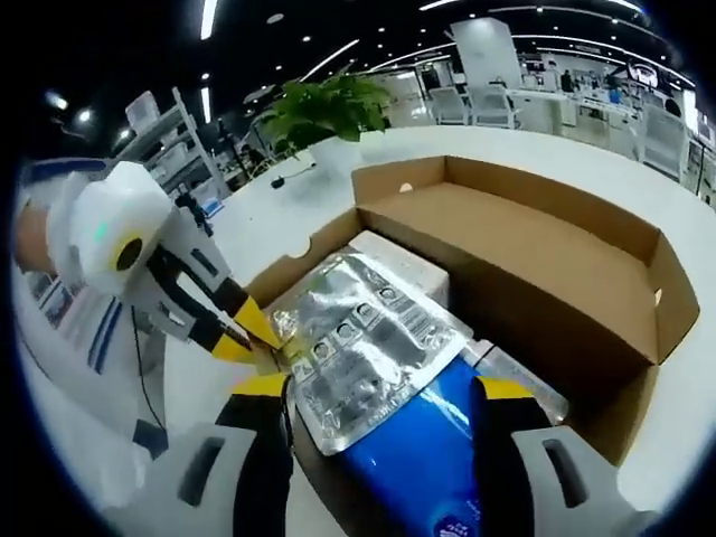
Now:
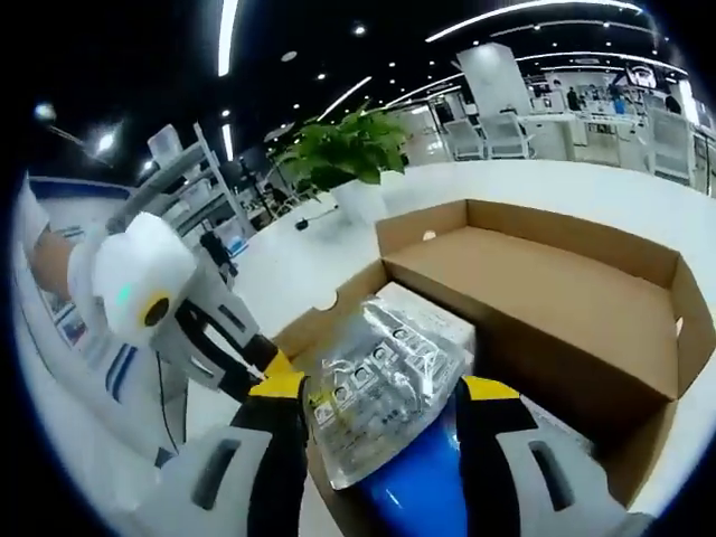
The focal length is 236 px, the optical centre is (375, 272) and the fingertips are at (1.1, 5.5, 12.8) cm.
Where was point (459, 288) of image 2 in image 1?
[434, 236]
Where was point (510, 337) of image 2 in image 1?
[486, 284]
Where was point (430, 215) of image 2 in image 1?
[407, 168]
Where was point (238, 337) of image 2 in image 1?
[210, 282]
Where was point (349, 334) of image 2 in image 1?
[327, 285]
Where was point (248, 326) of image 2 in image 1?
[220, 269]
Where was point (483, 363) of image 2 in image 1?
[456, 308]
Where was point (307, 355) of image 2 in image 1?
[279, 302]
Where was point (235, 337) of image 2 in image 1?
[206, 282]
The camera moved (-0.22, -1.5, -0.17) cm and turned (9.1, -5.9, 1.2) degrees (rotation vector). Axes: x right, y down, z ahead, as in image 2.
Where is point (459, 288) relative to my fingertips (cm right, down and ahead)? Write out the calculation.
Same point in image 1: (434, 236)
Lens distortion: too large to triangulate
Depth ≈ 17.0 cm
Right of the camera ≈ 6.3 cm
Down from the camera ≈ 1.2 cm
From the fingertips = (right, down, depth) - fingertips = (6.3, 1.2, 17.0) - (1.1, 5.5, 12.8) = (5.2, -4.3, 4.2) cm
Would the fingertips close on that exact spot? no
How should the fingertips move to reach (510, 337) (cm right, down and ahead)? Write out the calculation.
Same point in image 1: (486, 284)
Lens distortion: too large to triangulate
Depth ≈ 13.5 cm
Right of the camera ≈ 9.0 cm
Down from the camera ≈ 4.3 cm
From the fingertips = (right, down, depth) - fingertips = (9.0, 4.3, 13.5) - (1.1, 5.5, 12.8) = (7.9, -1.2, 0.7) cm
Would the fingertips close on that exact spot? no
